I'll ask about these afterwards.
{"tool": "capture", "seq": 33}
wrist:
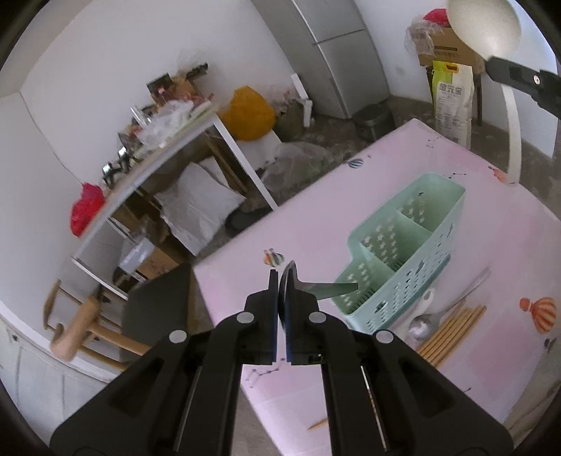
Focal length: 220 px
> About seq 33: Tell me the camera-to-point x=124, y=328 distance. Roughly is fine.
approx. 57cm
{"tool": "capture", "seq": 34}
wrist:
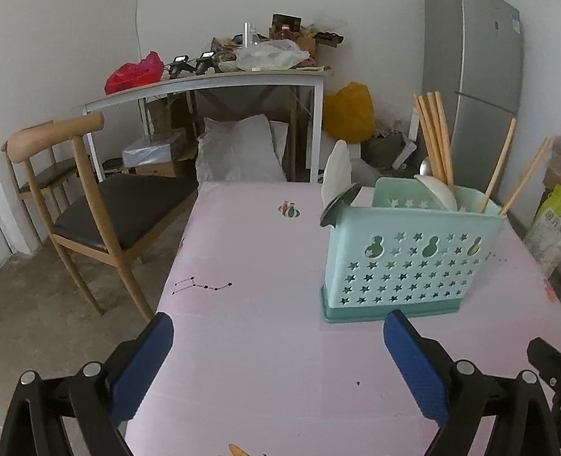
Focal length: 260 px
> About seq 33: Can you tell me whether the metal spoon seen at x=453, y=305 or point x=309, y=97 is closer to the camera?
the metal spoon seen at x=453, y=305
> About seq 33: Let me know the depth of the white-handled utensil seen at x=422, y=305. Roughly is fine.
approx. 23cm
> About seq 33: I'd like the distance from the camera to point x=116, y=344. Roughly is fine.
approx. 29cm
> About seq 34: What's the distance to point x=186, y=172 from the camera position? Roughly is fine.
approx. 132cm
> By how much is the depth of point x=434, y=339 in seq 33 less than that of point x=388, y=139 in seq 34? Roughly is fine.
153cm
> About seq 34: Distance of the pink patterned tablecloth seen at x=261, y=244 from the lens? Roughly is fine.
approx. 39cm
